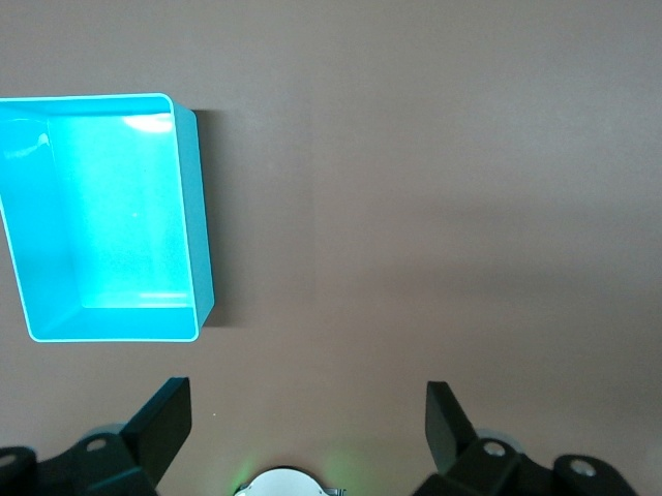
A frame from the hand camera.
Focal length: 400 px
Work out how far point [292, 215] is from the camera's viewpoint. [m]
About 0.604 m
how far between point [227, 25] and point [438, 307]
[m]
About 0.512 m
What distance separates point [227, 25] from the camera? [m]
About 0.545 m
Give me the range from the camera to point [199, 173]. [m]
About 0.581 m
Estimate how far from the lens point [438, 307] is. [m]
About 0.631 m
Say the depth of point [274, 220]. [m]
About 0.606 m
